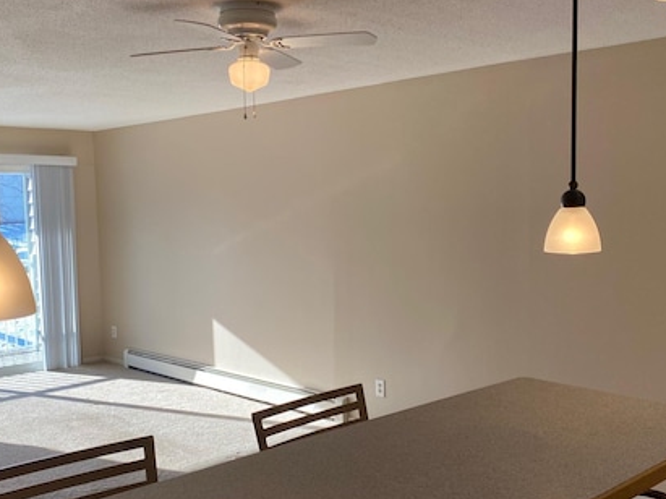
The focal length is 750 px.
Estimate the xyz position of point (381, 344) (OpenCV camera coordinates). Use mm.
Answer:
(329, 645, 5066)

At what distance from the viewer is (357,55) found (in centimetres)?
391

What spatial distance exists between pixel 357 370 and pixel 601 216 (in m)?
2.05

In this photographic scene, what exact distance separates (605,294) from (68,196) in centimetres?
526

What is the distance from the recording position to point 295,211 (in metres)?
5.58

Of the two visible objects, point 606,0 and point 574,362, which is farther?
point 574,362

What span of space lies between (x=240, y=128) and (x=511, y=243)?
2577mm

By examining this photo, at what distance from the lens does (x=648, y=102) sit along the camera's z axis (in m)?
3.73

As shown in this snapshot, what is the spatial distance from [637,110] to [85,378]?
520 cm

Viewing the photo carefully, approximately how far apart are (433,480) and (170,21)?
2160 millimetres

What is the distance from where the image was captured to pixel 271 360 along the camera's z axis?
19.2 ft

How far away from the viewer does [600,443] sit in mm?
1964

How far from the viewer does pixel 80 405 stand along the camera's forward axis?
5.82 metres

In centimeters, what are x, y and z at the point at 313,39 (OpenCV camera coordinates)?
(-7, -77, 278)

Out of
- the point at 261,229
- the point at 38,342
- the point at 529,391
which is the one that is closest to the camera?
the point at 529,391

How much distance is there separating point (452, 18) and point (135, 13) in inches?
50.2

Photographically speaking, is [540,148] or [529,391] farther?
[540,148]

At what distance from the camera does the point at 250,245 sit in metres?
5.96

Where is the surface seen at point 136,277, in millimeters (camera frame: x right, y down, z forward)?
(-1899, 277, 7199)

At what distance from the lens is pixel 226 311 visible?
6252mm

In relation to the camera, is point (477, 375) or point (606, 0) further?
point (477, 375)

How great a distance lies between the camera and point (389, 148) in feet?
16.1

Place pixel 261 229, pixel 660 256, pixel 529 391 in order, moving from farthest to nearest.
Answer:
pixel 261 229 > pixel 660 256 > pixel 529 391
